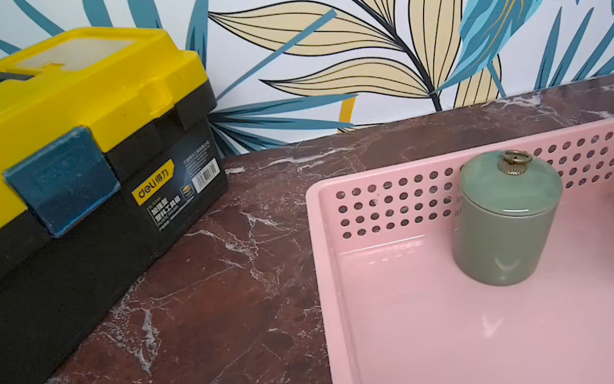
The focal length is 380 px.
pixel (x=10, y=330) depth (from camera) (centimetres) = 31.3
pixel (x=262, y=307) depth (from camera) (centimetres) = 36.0
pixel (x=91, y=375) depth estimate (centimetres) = 34.4
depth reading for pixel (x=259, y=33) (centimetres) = 52.7
